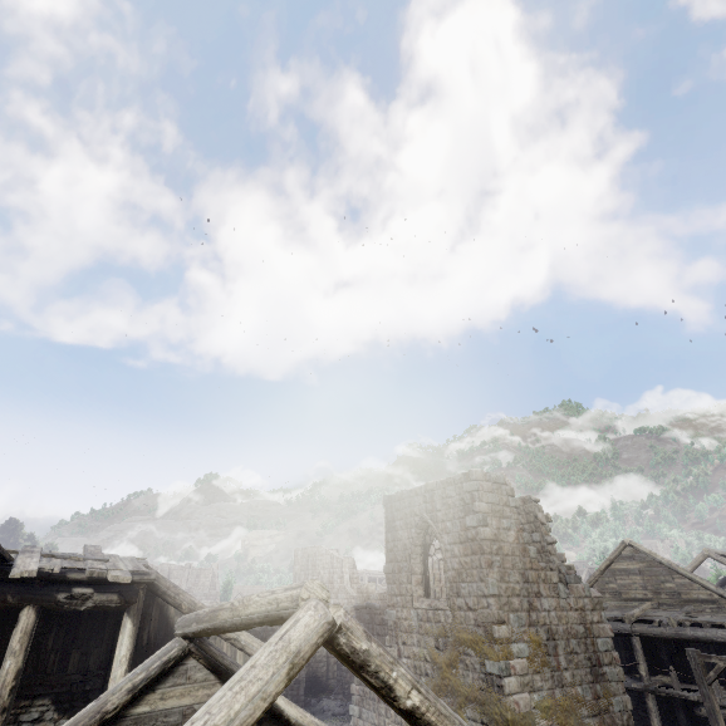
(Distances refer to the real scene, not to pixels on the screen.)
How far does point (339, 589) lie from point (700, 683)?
34.9 m

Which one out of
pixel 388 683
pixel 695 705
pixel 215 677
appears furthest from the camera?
pixel 695 705

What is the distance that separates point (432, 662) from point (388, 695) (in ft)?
39.5

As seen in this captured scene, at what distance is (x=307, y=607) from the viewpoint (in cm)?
455

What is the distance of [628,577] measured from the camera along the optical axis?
22944mm

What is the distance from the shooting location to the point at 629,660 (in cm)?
2149

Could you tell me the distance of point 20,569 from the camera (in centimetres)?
881

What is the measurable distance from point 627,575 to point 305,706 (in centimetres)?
2253

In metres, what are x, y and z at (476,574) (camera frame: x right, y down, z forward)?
(3.85, 7.36, 13.82)

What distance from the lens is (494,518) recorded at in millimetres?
14667

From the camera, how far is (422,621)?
50.3 feet

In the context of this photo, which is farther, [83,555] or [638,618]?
[638,618]

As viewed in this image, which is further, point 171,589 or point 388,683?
point 171,589

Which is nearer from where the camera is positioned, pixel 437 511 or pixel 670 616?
pixel 437 511

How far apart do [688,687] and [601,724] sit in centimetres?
918

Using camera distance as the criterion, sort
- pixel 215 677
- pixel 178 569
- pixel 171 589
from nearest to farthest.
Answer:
pixel 215 677 → pixel 171 589 → pixel 178 569

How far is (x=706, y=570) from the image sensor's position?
66980 millimetres

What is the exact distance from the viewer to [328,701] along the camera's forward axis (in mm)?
27659

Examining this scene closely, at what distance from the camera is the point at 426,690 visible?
5.02m

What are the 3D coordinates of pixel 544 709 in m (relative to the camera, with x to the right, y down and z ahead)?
(5.47, 10.61, 12.33)

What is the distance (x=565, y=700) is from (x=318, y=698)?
72.7ft

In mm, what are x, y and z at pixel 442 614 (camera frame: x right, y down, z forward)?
(2852, 9237, 14569)

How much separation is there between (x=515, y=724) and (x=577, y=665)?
3571 millimetres
